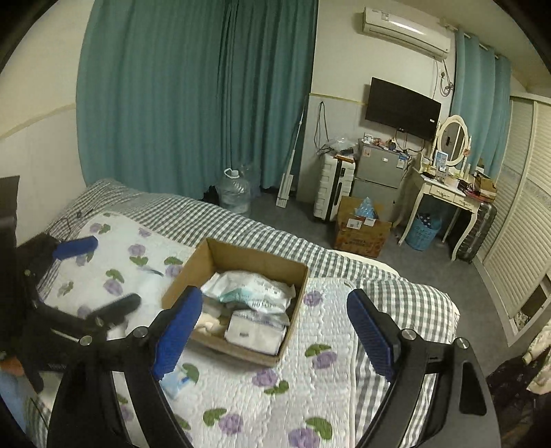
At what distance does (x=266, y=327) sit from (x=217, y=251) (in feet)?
0.69

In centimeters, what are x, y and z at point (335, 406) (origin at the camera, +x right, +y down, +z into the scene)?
(9.0, 26.0, 22.6)

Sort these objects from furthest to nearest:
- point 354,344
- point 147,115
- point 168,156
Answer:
1. point 168,156
2. point 147,115
3. point 354,344

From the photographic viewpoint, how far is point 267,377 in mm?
312

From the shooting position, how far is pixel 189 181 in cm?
177.0

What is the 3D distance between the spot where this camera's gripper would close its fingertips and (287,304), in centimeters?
22.9

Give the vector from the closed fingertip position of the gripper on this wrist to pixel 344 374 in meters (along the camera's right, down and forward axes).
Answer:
(0.112, 0.198, 0.146)

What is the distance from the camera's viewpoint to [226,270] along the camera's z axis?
0.47 metres

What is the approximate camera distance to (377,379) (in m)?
0.25

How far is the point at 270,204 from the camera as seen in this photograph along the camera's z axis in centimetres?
213.1

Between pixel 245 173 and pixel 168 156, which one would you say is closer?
pixel 168 156

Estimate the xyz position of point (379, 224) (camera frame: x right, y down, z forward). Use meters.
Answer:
(0.752, -0.049, 1.399)

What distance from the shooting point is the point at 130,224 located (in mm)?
492

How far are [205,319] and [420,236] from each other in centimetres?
190.7

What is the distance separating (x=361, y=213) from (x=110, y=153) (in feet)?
5.76

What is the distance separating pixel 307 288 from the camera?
45.8cm

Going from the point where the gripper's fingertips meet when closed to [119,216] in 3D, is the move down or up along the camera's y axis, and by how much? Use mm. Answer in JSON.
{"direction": "up", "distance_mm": 80}

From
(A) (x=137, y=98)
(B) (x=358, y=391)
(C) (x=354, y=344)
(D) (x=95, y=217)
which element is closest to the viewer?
(B) (x=358, y=391)

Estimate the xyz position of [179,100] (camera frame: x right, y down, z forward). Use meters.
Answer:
(-0.741, -1.013, 1.307)

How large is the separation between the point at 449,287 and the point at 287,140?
6.811 ft

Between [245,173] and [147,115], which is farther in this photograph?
[245,173]

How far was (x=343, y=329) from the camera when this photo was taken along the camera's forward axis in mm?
353

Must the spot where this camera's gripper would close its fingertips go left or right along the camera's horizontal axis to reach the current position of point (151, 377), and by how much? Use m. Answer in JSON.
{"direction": "left", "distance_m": 0.043}

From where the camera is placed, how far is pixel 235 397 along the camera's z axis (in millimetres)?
272

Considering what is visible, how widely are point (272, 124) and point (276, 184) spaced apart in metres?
0.65

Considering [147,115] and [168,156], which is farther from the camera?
[168,156]

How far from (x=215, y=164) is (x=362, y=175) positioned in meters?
1.47
